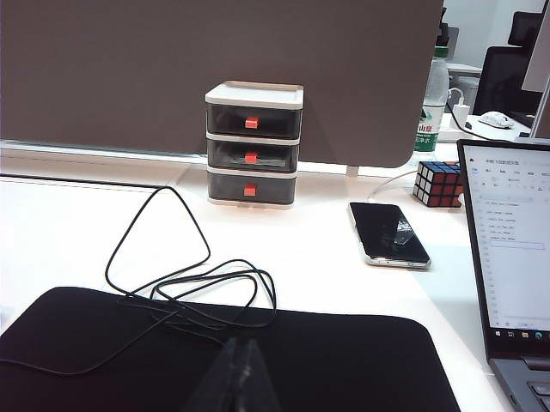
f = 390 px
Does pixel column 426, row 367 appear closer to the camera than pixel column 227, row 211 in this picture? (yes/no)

yes

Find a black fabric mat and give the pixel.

column 361, row 364

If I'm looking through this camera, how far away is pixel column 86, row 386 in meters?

0.274 metres

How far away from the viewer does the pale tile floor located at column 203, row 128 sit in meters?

not in view

